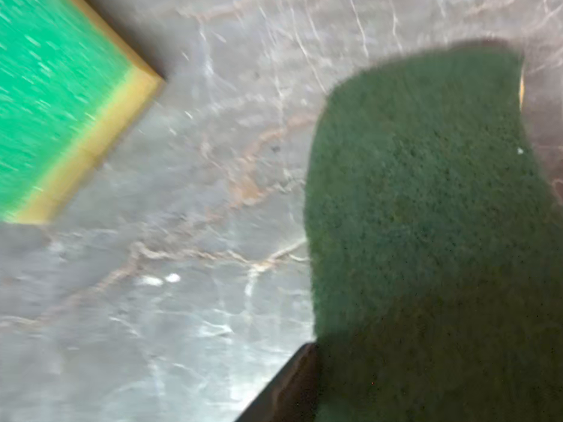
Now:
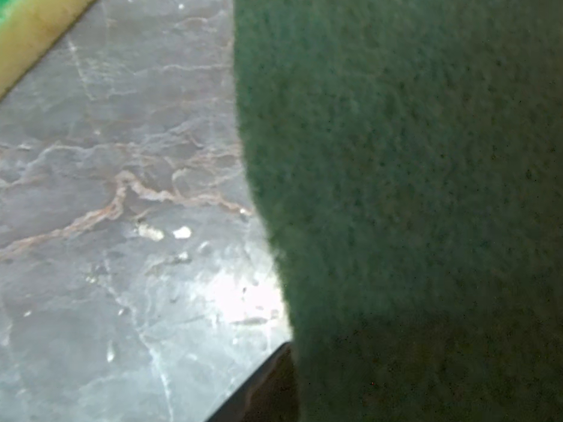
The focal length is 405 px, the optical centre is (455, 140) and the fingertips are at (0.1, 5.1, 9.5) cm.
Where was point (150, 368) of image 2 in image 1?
[151, 377]
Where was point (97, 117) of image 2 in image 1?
[121, 208]
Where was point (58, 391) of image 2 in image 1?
[90, 402]
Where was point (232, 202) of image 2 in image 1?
[205, 253]
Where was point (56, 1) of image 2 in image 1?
[98, 139]
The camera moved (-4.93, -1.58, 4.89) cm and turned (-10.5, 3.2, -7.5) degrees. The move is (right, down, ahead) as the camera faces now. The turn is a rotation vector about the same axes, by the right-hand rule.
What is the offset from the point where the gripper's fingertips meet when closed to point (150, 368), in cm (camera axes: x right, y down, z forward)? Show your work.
Same point in image 1: (151, 377)
Lens distortion: small
Corrected for the turn = (151, 377) rotated by (10.5, -3.2, 7.5) degrees = (117, 254)
Parallax in y = 254 - 368 = -114 px
Pixels from centre = 254 - 140 = 114 px
Depth = (focal length * move down - pixels from centre * move ahead) / parallax = (405 * (-1.58) - 114 * 4.89) / (-114) = (-639.9 - 557.46) / (-114) = -1197.36 / (-114) = 10.5 cm
Right of the camera ≈ -7.9 cm
Down from the camera ≈ 5.6 cm
Offset = (right, down, depth) - fingertips = (-7.9, 5.6, 10.5) - (0.1, 5.1, 9.5) = (-8.0, 0.5, 1.0) cm
Between the fingers? no
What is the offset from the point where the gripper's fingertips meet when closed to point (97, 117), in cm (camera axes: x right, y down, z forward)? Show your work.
Same point in image 1: (121, 208)
Lens distortion: small, but non-square pixels can throw off triangulation
Depth ≈ 10.0 cm
Right of the camera = (x - centre x) * depth / focal length = (97 - 455) * 10.0 / 405 = -8.8 cm
Down from the camera = (y - centre y) * depth / focal length = (117 - 140) * 10.0 / 405 = -0.6 cm
Offset = (right, down, depth) - fingertips = (-8.8, -0.6, 10.0) - (0.1, 5.1, 9.5) = (-8.9, -5.7, 0.5) cm
Between the fingers? no
